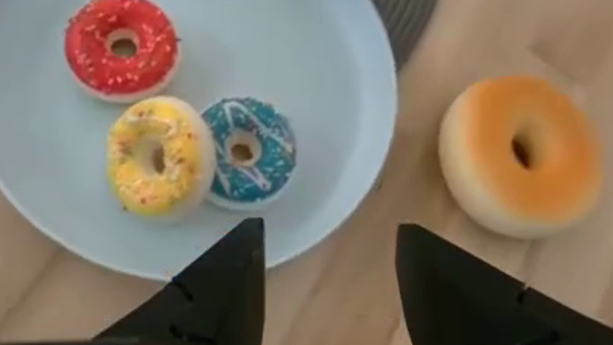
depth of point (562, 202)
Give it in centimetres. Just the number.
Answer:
23.9
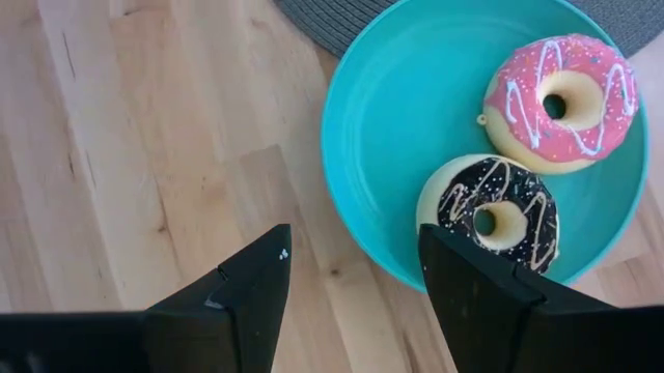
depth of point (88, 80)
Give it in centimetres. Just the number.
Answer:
23.4
